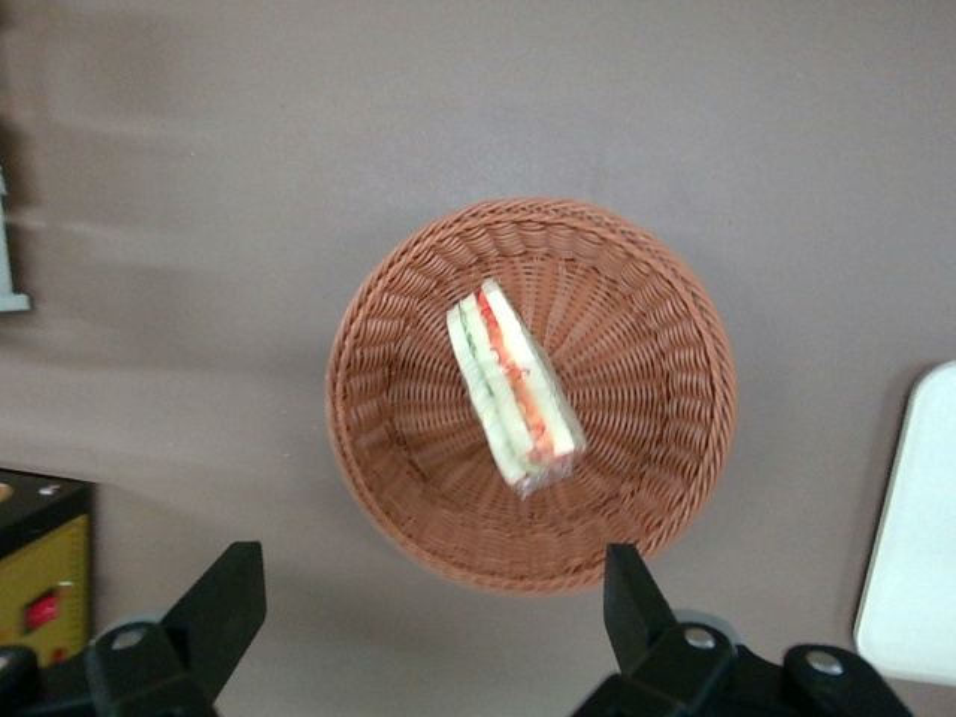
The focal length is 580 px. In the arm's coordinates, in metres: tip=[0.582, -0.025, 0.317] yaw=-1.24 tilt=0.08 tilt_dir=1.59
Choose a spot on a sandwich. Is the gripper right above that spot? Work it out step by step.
Sandwich: pixel (513, 392)
Spot straight below the gripper: (485, 400)
Gap right in the image ≈ 0.018 m
Gap up in the image ≈ 0.006 m
Image right, in the arm's axes = (cos(yaw), sin(yaw)) = (cos(-1.24), sin(-1.24)) = (0.325, -0.946)
Image up, in the arm's axes = (-sin(yaw), cos(yaw)) = (0.946, 0.325)
Move = gap right × image right + gap up × image up = 0.018 × (0.325, -0.946) + 0.006 × (0.946, 0.325) = (0.012, -0.015) m
Target = tip + move = (0.582, -0.025) + (0.012, -0.015) = (0.594, -0.040) m
Length of the move = √(0.012² + (-0.015)²) = 0.019 m
Lined up (within 0.02 m)? 0.019 < 0.02, so yes
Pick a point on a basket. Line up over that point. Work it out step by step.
Basket: pixel (644, 314)
Spot straight below the gripper: (485, 400)
Gap right in the image ≈ 0.117 m
Gap up in the image ≈ 0.050 m
Image right, in the arm's axes = (cos(yaw), sin(yaw)) = (cos(-1.24), sin(-1.24)) = (0.325, -0.946)
Image up, in the arm's axes = (-sin(yaw), cos(yaw)) = (0.946, 0.325)
Move = gap right × image right + gap up × image up = 0.117 × (0.325, -0.946) + 0.050 × (0.946, 0.325) = (0.085, -0.094) m
Target = tip + move = (0.582, -0.025) + (0.085, -0.094) = (0.667, -0.119) m
Length of the move = √(0.085² + (-0.094)²) = 0.127 m
Already lined up (within 0.02 m)? 0.127 ≥ 0.02, so no
